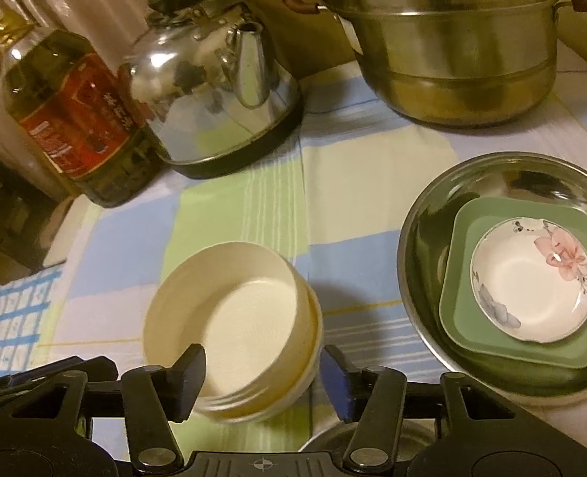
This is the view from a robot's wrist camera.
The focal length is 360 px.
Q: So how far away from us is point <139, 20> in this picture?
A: about 45.6 inches
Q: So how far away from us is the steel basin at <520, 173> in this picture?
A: about 10.6 inches
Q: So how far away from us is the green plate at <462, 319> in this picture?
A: about 9.5 inches
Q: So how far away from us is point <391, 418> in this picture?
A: about 2.7 inches
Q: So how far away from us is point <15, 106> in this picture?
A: about 14.2 inches
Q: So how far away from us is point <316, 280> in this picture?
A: about 12.5 inches
